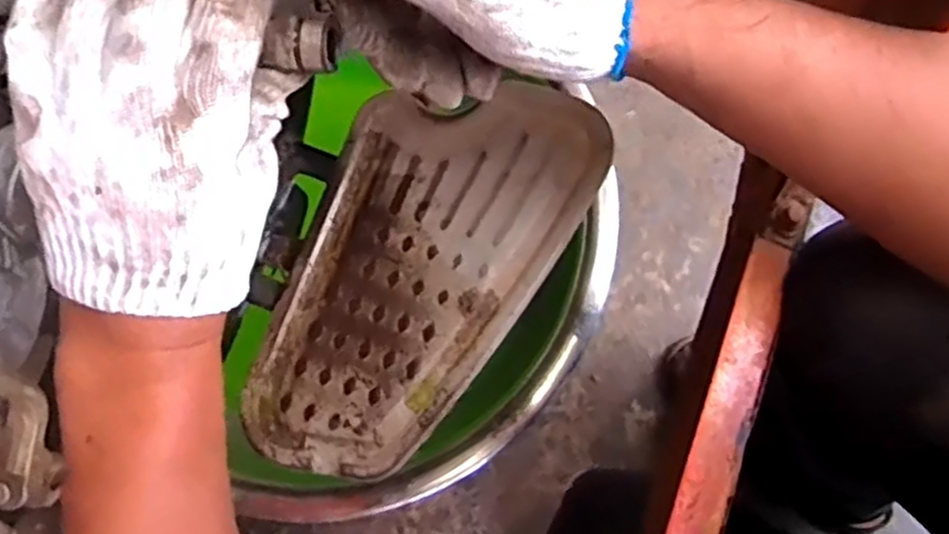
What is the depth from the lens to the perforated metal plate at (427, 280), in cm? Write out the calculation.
Edges: (513, 80), (318, 473)
Physical size across the view ≈ 30.7 cm
Size in the image = sqrt((513 - 318)^2 + (473 - 80)^2) = 439 px
Focal length ≈ 740 px
Depth = focal length * physical size / size in the image = 740 * 30.7 / 439 = 51.7 cm
